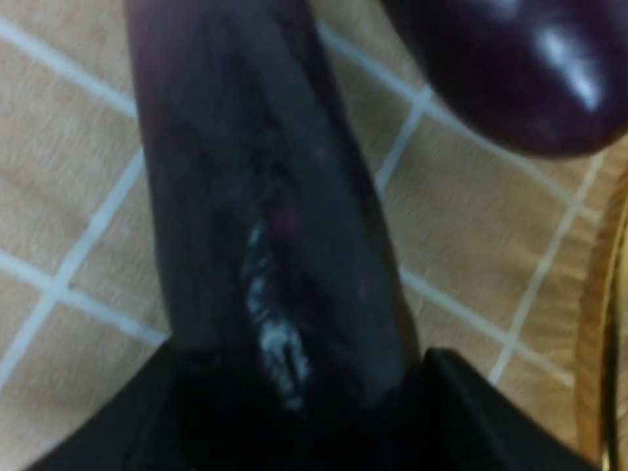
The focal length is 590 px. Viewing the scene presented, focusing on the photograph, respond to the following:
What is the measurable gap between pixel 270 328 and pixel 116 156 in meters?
0.06

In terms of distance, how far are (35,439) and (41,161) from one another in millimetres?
55

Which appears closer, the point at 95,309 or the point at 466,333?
the point at 95,309

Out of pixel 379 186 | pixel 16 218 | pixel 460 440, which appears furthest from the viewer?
pixel 379 186

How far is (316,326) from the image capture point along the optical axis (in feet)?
0.28

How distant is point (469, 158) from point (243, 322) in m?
0.09

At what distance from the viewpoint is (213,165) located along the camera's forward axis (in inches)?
3.51

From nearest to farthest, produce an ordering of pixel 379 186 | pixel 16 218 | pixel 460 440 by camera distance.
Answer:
pixel 460 440 < pixel 16 218 < pixel 379 186

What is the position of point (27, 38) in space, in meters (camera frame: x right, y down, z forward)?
(-0.058, -0.040, 0.118)

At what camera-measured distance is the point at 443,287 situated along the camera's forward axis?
0.14 meters

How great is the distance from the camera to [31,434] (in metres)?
0.11

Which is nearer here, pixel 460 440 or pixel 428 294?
pixel 460 440

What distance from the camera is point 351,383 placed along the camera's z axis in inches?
3.29

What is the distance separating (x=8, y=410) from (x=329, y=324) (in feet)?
0.23

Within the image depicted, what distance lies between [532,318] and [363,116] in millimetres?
66

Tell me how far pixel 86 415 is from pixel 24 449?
1.3 cm

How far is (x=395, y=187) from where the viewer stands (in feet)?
0.46

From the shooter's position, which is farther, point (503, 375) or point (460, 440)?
point (503, 375)

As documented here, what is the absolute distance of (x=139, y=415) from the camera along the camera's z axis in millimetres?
86

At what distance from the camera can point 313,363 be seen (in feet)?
0.27

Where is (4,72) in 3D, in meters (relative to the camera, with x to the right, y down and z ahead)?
(-0.062, -0.033, 0.117)

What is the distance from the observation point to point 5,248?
11.5cm

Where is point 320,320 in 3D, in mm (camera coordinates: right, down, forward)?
(1, 12, 84)
